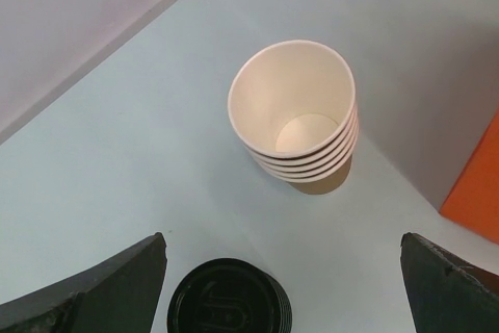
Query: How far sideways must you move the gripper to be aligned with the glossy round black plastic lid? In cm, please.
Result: Left: 4.1cm.
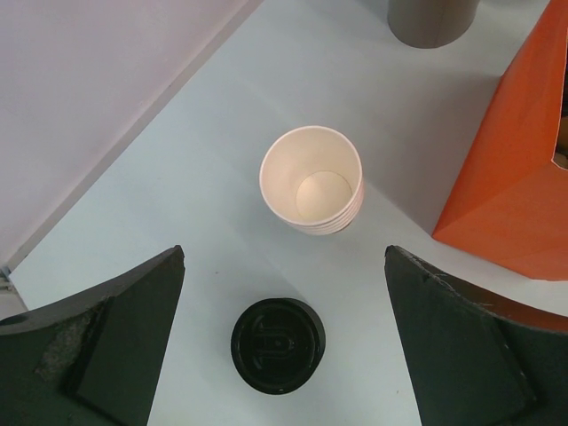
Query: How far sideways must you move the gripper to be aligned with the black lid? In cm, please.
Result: Left: 0.6cm.
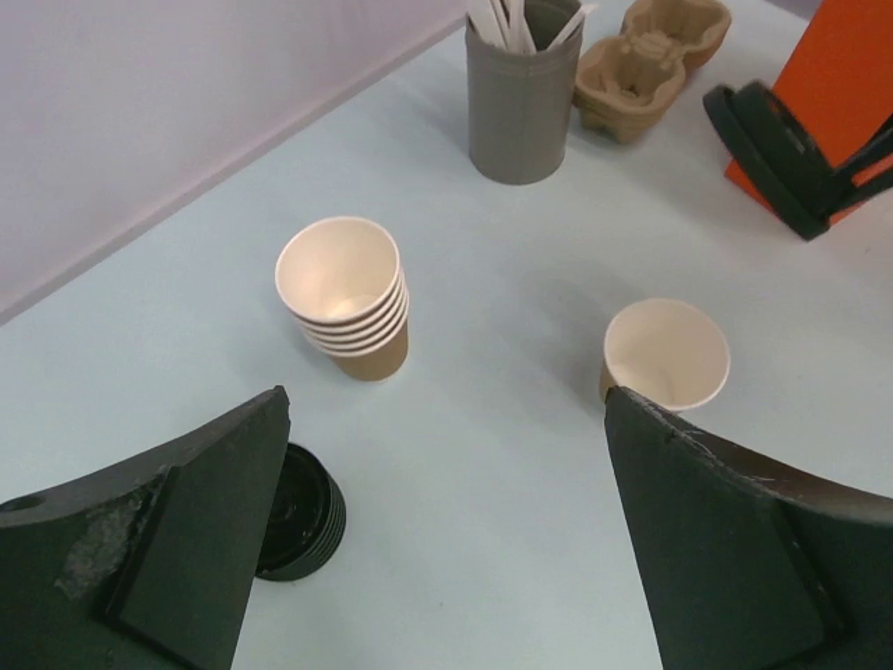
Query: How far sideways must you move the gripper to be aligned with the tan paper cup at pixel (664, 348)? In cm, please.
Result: Right: 17.8cm.
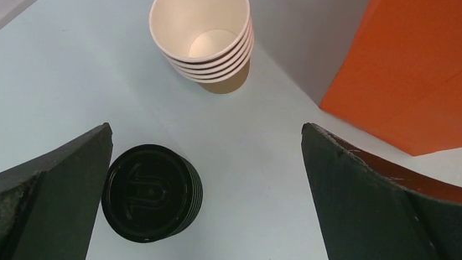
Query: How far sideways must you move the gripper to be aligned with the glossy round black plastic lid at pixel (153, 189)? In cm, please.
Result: Left: 5.3cm.
